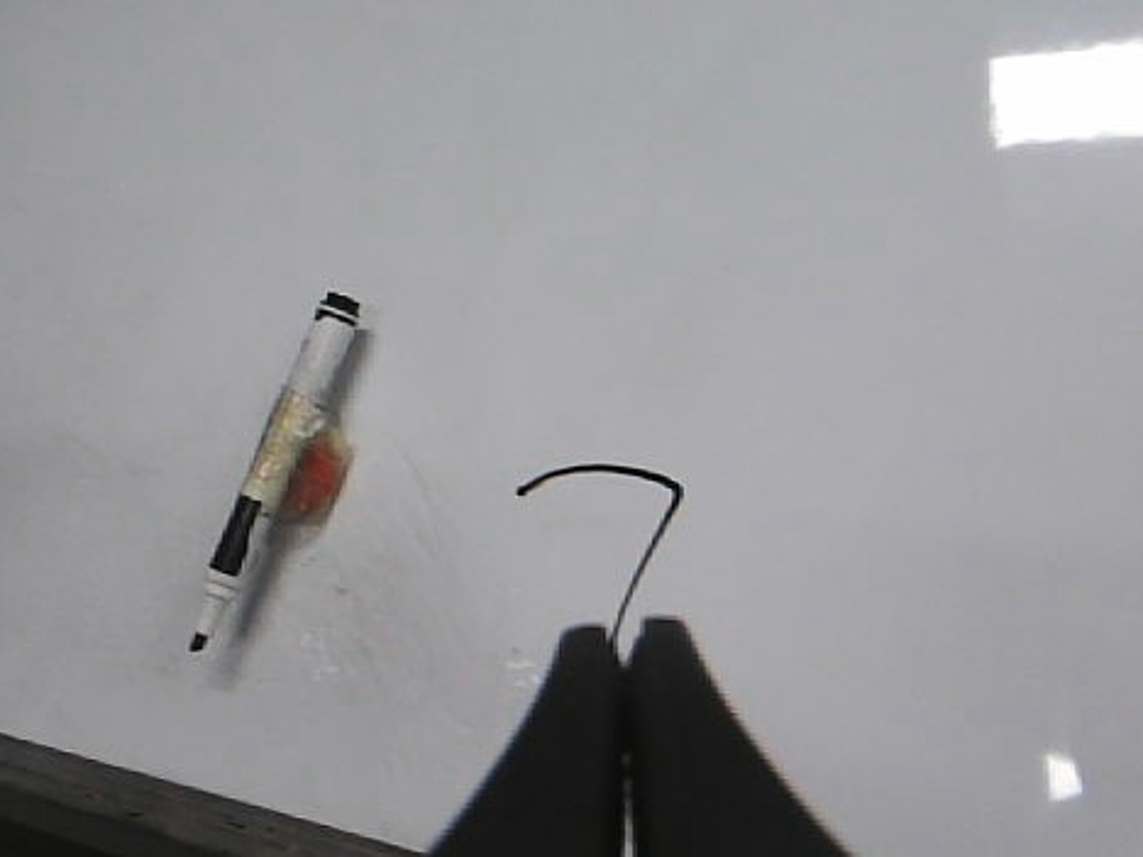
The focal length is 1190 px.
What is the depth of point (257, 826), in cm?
41.8
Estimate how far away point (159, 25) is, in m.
0.549
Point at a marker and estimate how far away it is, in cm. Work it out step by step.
Location: (301, 413)
Opposite edges: (199, 651), (351, 302)
Apparent size = √((351 - 199)² + (651 - 302)²) = 381 px
Real size ≈ 13.5 cm
Depth = focal length · real size / apparent size = 1190 · 13.5 / 381 = 42.2 cm
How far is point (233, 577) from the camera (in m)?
0.425
